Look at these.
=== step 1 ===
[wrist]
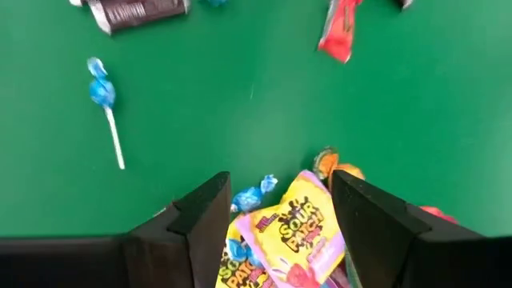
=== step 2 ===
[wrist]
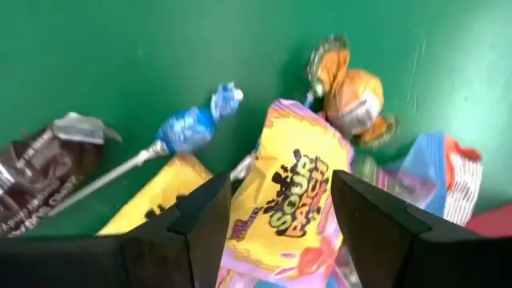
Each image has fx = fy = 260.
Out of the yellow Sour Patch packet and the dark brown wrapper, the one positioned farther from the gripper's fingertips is the dark brown wrapper.
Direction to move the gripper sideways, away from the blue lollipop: right.
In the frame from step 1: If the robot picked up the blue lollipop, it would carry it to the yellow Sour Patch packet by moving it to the right in the frame.
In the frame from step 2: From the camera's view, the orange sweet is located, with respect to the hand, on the right.
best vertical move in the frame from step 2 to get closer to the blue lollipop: up
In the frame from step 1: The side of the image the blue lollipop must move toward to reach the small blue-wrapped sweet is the right.
